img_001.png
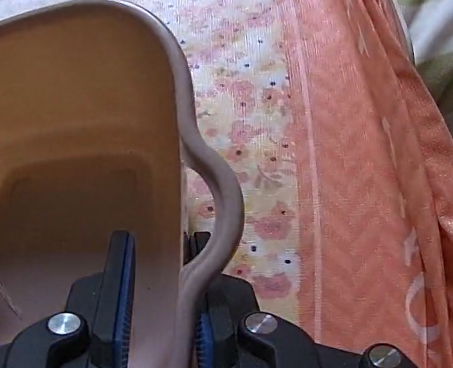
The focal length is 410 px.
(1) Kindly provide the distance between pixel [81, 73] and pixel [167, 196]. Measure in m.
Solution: 0.054 meters
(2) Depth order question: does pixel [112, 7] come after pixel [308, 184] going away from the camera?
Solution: no
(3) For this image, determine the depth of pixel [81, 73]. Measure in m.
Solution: 0.136 meters
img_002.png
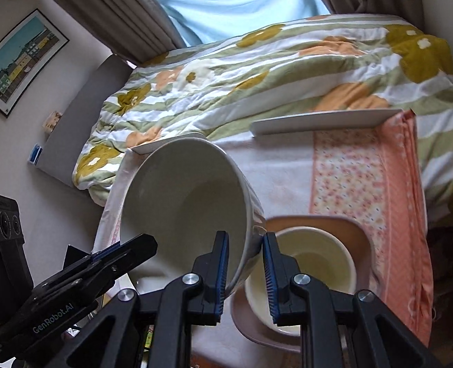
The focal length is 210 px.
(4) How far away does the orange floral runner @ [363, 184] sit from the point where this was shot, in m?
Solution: 0.246 meters
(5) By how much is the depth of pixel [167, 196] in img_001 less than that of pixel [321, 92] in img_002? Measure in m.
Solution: 0.437 meters
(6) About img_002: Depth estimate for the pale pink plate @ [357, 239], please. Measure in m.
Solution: 0.179 meters
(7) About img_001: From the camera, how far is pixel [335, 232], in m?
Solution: 0.150 meters
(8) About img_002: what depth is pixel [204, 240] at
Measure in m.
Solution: 0.154 meters
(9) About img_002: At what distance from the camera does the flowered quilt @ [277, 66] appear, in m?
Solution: 0.612 meters
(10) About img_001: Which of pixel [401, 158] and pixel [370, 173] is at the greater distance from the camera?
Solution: pixel [370, 173]
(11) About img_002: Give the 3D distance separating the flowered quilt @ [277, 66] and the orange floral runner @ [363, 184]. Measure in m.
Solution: 0.535 meters
